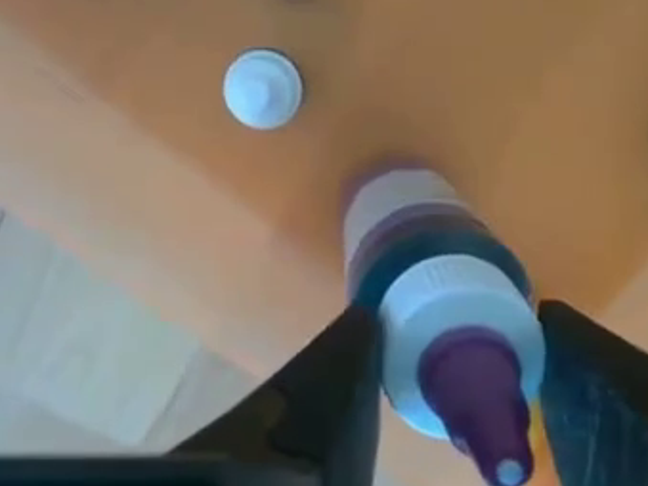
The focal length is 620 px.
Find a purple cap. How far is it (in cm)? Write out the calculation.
Pixel: (469, 362)
Endpoints: (448, 431), (519, 386)
Apparent size = √((519 − 448)² + (431 − 386)²) = 84 px
Real size ≈ 1.1 cm
Distance = focal length × real size ÷ apparent size = 620 × 1.1 ÷ 84 = 8.1 cm
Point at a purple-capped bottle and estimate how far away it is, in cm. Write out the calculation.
Pixel: (434, 272)
Endpoints: (383, 352), (527, 302)
Apparent size = √((527 − 383)² + (352 − 302)²) = 152 px
Real size ≈ 2.3 cm
Distance = focal length × real size ÷ apparent size = 620 × 2.3 ÷ 152 = 9.4 cm
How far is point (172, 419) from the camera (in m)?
0.20
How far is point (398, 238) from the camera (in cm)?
11.6
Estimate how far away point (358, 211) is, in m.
0.16
